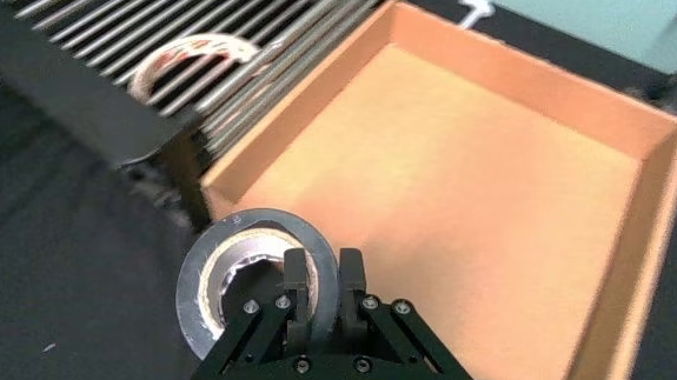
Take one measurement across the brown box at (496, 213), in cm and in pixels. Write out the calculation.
Physical size ≈ 20.2 cm
Edges: (270, 113), (655, 284)
Size in pixels = sqrt((655 - 270)^2 + (284 - 113)^2) = 421 px
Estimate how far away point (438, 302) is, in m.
0.235
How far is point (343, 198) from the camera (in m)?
0.275
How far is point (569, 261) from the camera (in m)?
0.247
